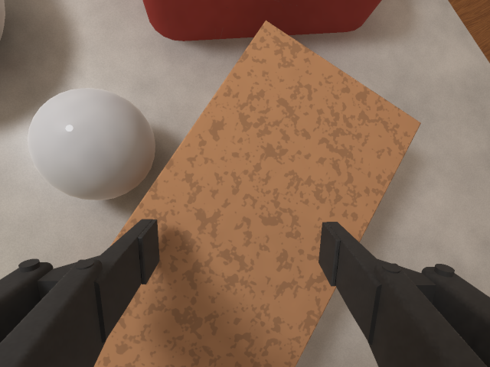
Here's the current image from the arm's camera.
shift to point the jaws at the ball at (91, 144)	Left 63 millimeters; up 42 millimeters
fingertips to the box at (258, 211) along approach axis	17 millimeters
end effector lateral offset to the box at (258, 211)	Right 9 millimeters
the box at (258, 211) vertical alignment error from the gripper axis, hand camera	Up 8 millimeters
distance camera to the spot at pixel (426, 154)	195 millimeters
